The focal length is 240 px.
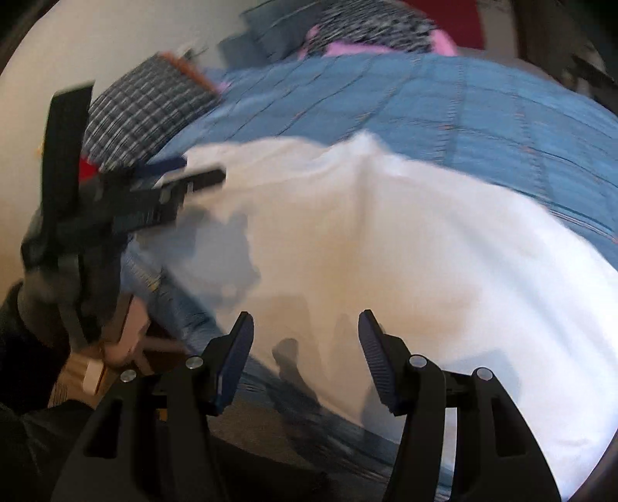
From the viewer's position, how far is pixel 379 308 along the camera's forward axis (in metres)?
0.142

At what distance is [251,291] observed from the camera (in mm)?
182

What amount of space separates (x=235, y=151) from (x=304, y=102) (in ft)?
0.788

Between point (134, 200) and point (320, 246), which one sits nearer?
point (134, 200)

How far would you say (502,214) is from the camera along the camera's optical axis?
137mm

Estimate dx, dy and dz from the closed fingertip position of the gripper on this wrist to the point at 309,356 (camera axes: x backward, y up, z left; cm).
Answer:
(-1.0, -2.7, -0.2)

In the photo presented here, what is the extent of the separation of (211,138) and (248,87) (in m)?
0.378

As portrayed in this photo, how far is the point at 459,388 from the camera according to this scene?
61 mm

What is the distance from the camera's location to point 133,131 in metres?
0.465

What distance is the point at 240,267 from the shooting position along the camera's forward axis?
0.198 meters

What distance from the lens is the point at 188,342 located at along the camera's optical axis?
17.9 centimetres

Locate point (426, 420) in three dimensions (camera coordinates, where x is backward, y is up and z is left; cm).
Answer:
(-4.7, -4.5, -3.3)

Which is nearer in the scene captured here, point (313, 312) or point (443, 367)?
point (443, 367)

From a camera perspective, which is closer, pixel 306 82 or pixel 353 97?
pixel 353 97

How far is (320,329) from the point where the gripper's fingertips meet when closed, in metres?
0.023

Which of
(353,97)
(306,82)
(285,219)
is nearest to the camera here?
(285,219)

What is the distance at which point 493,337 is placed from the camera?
0.102 metres

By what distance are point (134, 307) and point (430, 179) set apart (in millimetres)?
1019

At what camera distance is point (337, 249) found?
0.586ft

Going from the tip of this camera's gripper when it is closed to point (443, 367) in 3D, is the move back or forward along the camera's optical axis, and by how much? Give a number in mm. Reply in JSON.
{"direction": "back", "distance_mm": 23}

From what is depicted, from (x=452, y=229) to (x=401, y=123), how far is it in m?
0.217

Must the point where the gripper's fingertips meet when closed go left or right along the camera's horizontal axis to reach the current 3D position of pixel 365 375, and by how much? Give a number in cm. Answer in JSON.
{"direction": "right", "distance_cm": 3.4}

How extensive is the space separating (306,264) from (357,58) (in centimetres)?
70.0

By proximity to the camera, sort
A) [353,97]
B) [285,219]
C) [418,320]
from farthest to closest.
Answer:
[353,97] > [285,219] > [418,320]

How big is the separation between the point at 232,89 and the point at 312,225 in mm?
848

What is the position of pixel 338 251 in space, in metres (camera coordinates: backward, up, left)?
(-0.177, 0.003, -0.025)

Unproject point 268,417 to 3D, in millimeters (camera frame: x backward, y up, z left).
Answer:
(-131, -109, 25)
